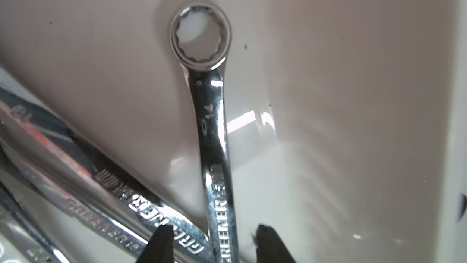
The in-plane displacement between the gripper axis and the wrench at pixel (214, 150) amounts to 0.0 cm to the right and 2.3 cm up.
